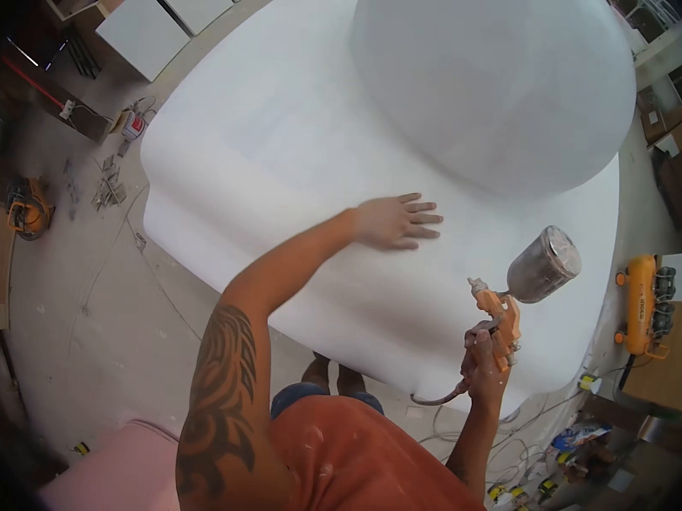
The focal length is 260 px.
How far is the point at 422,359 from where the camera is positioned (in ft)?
2.13

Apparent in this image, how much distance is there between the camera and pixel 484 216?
51.9cm

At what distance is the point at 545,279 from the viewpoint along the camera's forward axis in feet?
0.82

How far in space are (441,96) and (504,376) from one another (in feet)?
1.81

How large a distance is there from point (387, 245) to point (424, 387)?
520 mm

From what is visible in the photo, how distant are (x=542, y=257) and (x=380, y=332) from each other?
17.20 inches

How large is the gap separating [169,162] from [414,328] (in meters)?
0.79

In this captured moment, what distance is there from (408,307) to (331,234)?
26.0 centimetres

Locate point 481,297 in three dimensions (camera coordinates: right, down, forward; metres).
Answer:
(0.202, 0.063, 0.335)

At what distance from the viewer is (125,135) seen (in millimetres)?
1194

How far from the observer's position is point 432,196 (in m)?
0.53

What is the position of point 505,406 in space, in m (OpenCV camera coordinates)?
(0.608, 0.584, 0.719)

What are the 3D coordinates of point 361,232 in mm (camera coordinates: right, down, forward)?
(37, -41, 475)

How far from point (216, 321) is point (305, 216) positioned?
0.37m

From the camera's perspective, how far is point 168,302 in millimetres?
1308

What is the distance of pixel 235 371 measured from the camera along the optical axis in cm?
22.2

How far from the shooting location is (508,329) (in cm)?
28.0

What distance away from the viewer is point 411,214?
0.50 meters
